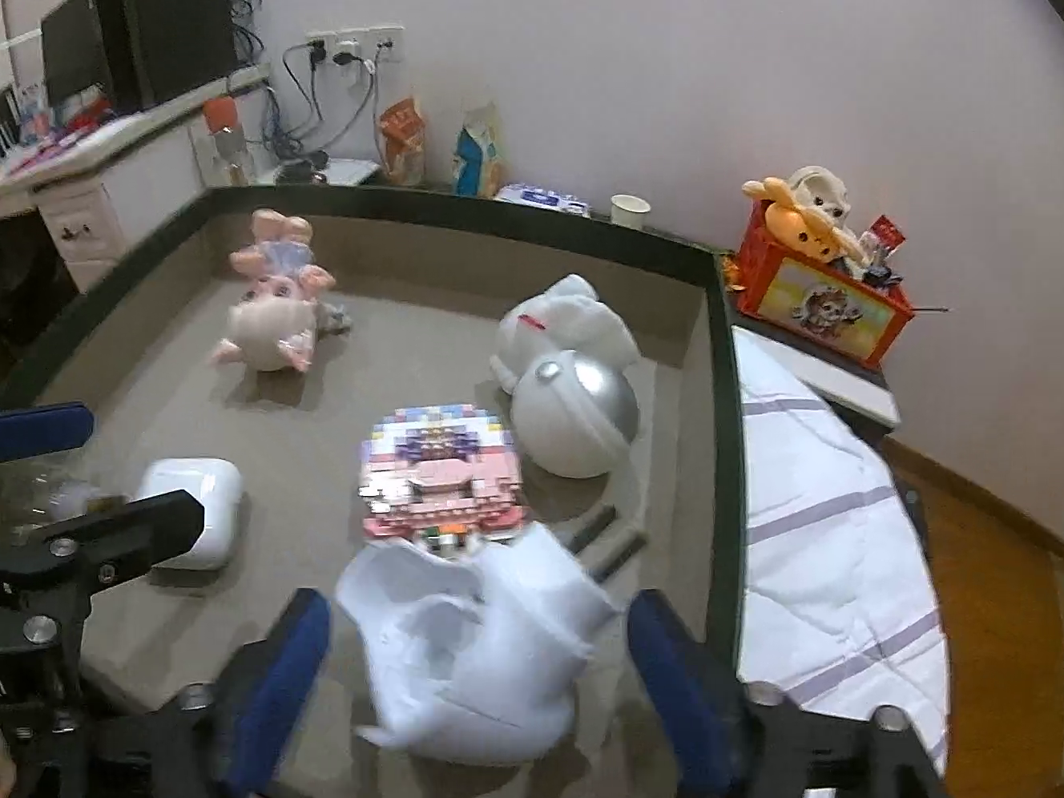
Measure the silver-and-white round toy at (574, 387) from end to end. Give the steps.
True span ~ 6.9 cm
Edge pixels: (540, 294), (606, 474)
Span in the image = sqrt((606 - 540)**2 + (474 - 294)**2) = 192 px
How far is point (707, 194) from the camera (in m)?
0.82
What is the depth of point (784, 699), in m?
0.07
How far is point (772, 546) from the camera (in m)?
0.17
